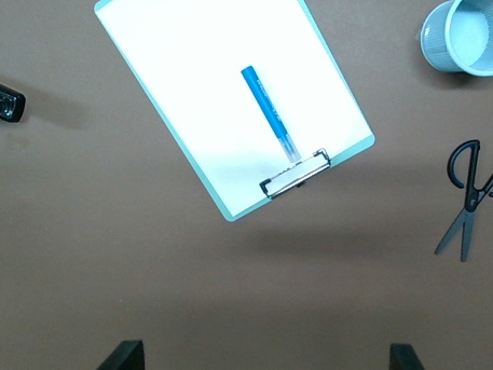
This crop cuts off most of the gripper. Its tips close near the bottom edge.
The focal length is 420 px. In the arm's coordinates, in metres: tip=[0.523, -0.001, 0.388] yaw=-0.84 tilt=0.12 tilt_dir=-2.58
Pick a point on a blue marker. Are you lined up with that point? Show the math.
Blue marker: at (248, 73)
Spot straight below the gripper: (292, 179)
Offset right in the picture ≈ -0.050 m
Offset up in the picture ≈ 0.131 m
Picture right, in the arm's axes = (cos(yaw), sin(yaw)) = (cos(-0.84), sin(-0.84)) = (0.667, -0.745)
Picture up, in the arm's axes = (-sin(yaw), cos(yaw)) = (0.745, 0.667)
Move = offset right × picture right + offset up × picture up = -0.050 × (0.667, -0.745) + 0.131 × (0.745, 0.667) = (0.064, 0.125) m
Target = tip + move = (0.523, -0.001) + (0.064, 0.125) = (0.587, 0.124) m
Distance to move = √(0.064² + 0.125²) = 0.140 m
Lined up (within 0.02 m)? 0.140 ≥ 0.02, so no
